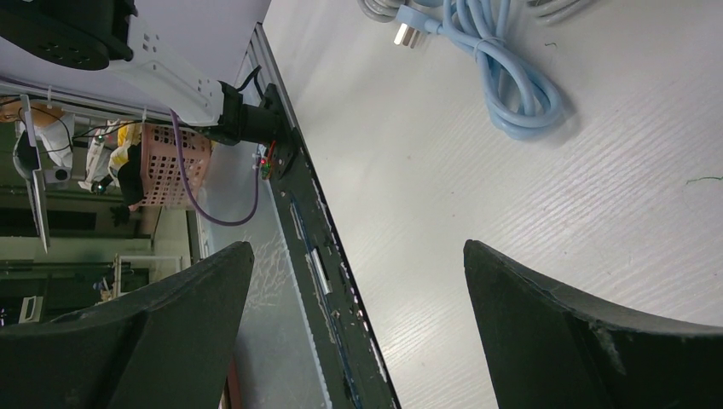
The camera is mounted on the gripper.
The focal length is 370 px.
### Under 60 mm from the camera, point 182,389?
No

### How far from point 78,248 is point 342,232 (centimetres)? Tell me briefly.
Point 342,232 and point 78,248 sit about 595.6 cm from each other.

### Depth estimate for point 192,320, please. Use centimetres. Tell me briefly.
Seen from the camera, point 192,320 lies at a depth of 9.7 cm.

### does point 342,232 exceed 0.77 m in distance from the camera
No

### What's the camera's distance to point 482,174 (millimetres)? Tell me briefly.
Point 482,174 sits 308 mm from the camera.

